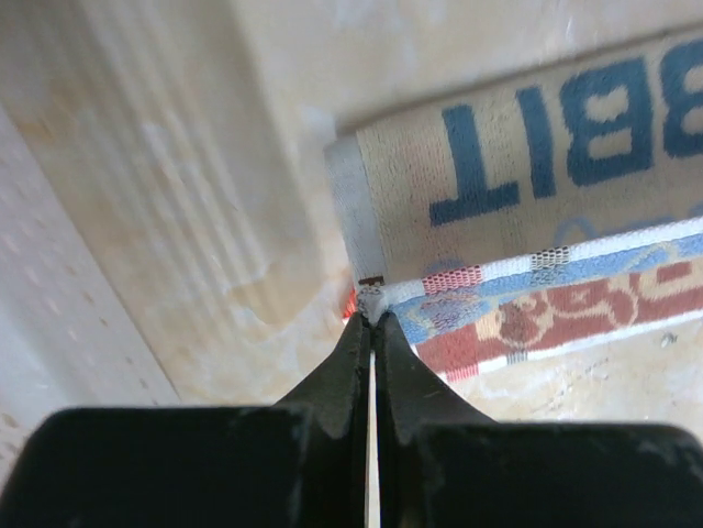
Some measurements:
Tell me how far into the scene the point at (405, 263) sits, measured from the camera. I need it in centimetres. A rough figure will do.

The point at (405, 263) sits about 20 centimetres away.

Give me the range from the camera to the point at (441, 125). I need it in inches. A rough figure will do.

7 inches or so.

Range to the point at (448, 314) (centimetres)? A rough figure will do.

Maybe 19 centimetres.

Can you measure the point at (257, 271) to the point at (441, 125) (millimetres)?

I get 98 millimetres.

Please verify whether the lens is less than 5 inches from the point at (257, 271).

no

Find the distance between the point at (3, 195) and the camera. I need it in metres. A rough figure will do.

It's 0.19 metres away.

